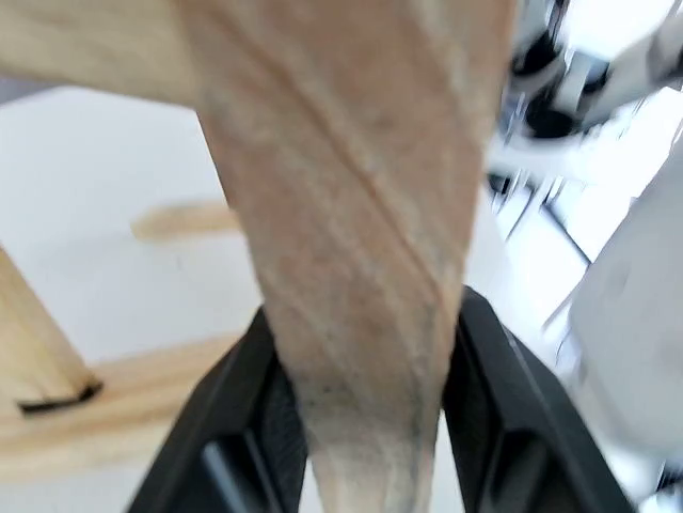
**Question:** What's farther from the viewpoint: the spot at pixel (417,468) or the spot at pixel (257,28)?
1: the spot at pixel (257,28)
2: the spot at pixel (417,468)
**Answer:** 2: the spot at pixel (417,468)

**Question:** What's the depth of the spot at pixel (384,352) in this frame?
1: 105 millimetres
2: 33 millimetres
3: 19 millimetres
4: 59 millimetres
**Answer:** 4: 59 millimetres

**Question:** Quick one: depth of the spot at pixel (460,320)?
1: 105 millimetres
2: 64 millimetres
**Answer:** 2: 64 millimetres

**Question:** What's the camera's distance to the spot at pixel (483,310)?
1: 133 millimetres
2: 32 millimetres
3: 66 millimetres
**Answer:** 3: 66 millimetres

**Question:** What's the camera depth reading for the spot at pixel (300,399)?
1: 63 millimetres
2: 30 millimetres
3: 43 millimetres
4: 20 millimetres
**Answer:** 1: 63 millimetres

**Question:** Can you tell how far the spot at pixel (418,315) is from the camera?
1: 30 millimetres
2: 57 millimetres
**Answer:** 2: 57 millimetres

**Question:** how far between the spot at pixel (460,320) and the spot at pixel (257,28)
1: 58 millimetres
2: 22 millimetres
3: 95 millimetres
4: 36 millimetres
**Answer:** 1: 58 millimetres

